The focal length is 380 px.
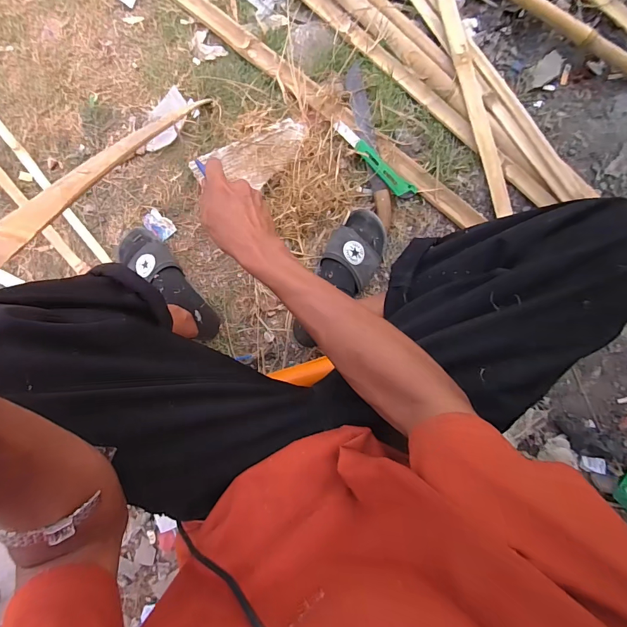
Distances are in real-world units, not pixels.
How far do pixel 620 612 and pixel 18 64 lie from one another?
108.6 cm

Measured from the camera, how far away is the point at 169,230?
2.376 feet

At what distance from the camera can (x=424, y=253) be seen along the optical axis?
1.782ft

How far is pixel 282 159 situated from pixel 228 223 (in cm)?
31.9

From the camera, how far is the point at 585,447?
0.784m

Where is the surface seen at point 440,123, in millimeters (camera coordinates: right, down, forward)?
(236, -368, 726)

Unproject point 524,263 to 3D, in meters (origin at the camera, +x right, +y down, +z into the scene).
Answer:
(0.218, -0.056, 0.414)

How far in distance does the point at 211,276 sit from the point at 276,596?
57.7 cm

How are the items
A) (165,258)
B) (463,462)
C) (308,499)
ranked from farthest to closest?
(165,258), (308,499), (463,462)

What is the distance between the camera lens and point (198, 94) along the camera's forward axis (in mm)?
699

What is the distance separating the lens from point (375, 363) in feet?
1.117

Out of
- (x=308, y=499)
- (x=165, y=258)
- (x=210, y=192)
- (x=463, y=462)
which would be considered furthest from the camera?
(x=165, y=258)

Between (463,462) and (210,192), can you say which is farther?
(210,192)

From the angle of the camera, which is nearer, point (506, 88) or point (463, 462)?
point (463, 462)

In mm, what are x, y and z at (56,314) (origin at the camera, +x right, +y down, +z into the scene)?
(-234, -1, 319)

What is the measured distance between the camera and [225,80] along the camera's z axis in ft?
2.291

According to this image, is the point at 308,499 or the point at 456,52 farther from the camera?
the point at 456,52

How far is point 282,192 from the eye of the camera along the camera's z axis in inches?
26.89

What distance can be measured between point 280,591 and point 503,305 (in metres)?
0.331

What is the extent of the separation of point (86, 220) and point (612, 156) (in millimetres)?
1022

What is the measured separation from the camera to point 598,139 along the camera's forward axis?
29.34 inches

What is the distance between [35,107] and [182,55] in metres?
0.314

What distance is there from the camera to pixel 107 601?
0.262 meters
